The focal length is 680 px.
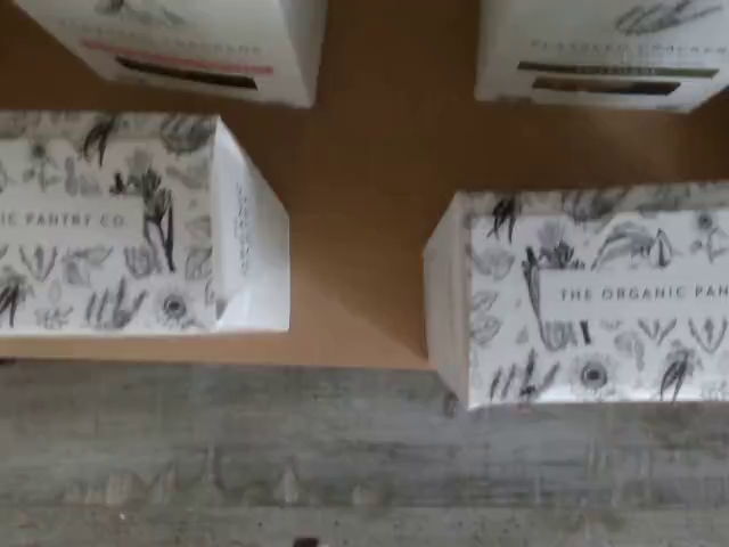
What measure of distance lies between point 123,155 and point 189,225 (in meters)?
0.027

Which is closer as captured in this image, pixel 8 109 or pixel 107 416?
pixel 8 109

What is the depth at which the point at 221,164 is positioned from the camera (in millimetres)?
204

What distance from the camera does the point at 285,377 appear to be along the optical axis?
1.482 feet

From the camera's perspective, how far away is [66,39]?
0.326 m

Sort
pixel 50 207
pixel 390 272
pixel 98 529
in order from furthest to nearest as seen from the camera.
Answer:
pixel 98 529
pixel 390 272
pixel 50 207

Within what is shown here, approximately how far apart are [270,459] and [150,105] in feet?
0.752

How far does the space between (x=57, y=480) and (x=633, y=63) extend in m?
0.415

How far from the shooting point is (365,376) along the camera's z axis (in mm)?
453

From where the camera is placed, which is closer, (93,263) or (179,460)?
(93,263)

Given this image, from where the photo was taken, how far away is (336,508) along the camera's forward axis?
444 mm

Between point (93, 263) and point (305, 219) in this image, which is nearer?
point (93, 263)

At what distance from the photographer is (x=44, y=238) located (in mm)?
199

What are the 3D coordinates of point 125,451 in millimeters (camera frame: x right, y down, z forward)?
(-160, 107, 446)

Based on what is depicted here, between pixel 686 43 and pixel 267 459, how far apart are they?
33.3 cm

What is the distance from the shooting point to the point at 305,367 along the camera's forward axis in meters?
0.452

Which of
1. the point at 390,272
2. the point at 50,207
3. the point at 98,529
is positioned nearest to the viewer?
the point at 50,207

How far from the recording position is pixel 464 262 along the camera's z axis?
199 millimetres

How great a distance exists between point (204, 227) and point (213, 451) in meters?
0.284

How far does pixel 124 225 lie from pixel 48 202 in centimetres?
2.3

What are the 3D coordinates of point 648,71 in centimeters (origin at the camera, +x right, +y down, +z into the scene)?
(13.1, -10.3, 33.1)

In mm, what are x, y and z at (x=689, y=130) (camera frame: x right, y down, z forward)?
(177, -87, 389)

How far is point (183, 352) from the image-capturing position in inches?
15.10
